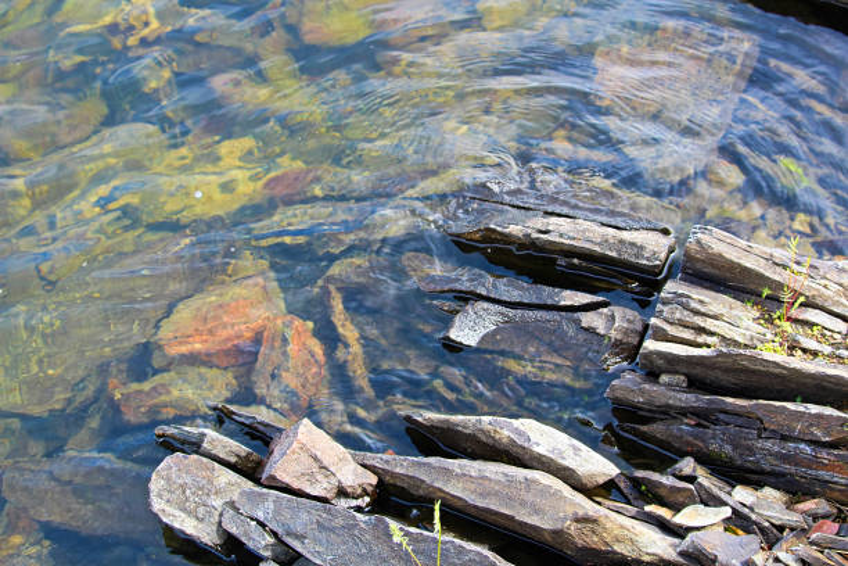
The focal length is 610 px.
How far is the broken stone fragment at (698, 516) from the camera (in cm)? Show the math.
Edges: (673, 516), (731, 516)
True size ~ 37.0 cm
Apparent size = 731 - 673 = 58 px
Depth = focal length * true size / apparent size = 610 * 37.0 / 58 = 389.1 cm
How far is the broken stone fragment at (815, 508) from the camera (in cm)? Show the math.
Edges: (791, 507), (838, 508)
True size ~ 30.9 cm
Apparent size = sqrt((838 - 791)**2 + (508 - 507)**2) = 47 px
Depth = focal length * true size / apparent size = 610 * 30.9 / 47 = 401.0 cm
